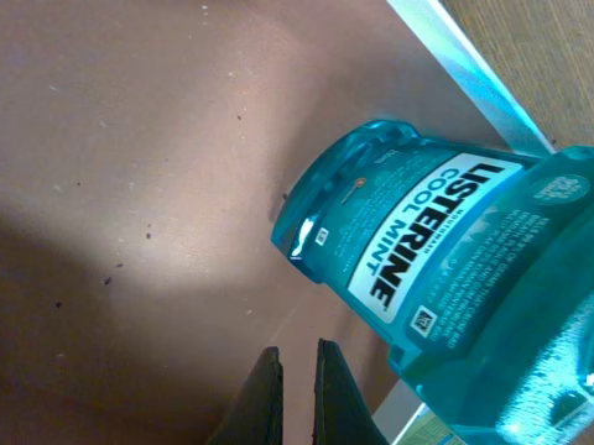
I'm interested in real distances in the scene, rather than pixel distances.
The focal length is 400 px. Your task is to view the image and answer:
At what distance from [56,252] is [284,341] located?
0.119 meters

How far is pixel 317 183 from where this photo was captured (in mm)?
179

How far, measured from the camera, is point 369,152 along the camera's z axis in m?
0.166

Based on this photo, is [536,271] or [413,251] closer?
[536,271]

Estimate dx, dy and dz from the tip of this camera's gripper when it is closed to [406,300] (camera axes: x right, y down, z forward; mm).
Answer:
(32, -14, 12)

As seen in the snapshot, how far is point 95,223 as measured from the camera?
16.5 centimetres

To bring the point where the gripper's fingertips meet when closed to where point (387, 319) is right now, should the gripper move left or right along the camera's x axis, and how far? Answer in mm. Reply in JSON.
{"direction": "right", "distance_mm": 28}

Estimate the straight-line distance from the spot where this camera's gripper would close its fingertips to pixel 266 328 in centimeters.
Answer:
11.8

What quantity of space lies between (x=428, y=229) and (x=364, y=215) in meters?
0.028

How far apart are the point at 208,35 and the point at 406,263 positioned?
0.120 m

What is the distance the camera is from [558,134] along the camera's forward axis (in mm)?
248

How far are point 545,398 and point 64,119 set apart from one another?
6.76 inches

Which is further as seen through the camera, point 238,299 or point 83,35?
point 238,299

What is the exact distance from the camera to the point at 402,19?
0.111 metres

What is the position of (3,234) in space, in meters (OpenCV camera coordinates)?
(-0.116, 0.005, 0.153)

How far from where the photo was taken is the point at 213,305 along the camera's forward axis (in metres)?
0.195

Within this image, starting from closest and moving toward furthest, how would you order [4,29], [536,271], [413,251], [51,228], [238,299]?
[536,271] → [413,251] → [4,29] → [51,228] → [238,299]

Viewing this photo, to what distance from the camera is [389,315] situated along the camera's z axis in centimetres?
11.2

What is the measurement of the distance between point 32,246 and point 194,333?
0.267 feet

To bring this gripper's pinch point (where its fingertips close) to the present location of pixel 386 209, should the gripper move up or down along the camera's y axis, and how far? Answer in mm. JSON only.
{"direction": "up", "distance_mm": 39}

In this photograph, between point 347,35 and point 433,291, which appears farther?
point 347,35

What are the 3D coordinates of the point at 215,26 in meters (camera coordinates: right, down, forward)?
(-0.033, -0.080, 0.161)

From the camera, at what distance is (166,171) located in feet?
0.556

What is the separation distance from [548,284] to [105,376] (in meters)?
0.184

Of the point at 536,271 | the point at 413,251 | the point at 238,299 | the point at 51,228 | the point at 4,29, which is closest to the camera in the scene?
the point at 536,271

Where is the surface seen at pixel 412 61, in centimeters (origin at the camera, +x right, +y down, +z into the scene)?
(3.8, -5.3, 13.3)

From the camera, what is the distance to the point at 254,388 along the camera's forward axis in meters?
0.071
